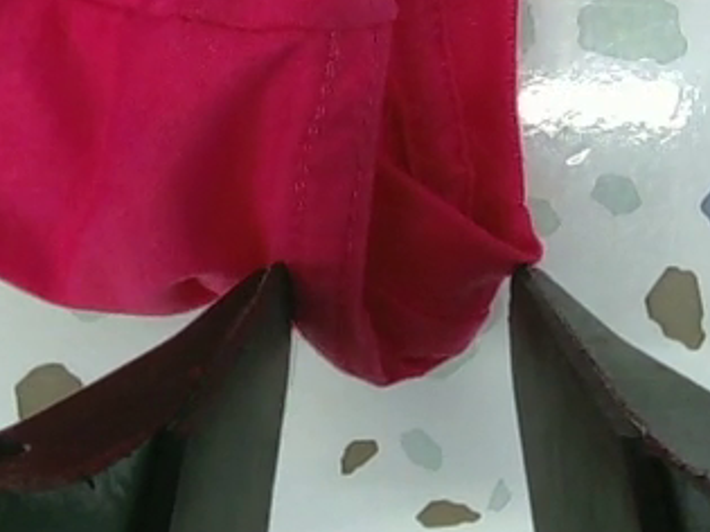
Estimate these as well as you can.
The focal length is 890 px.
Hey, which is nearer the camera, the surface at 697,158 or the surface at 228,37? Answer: The surface at 228,37
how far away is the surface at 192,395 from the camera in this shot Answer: 0.093 m
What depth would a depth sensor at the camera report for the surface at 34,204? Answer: 0.152 m
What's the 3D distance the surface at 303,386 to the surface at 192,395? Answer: 0.089 m
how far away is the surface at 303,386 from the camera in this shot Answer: 0.182 m
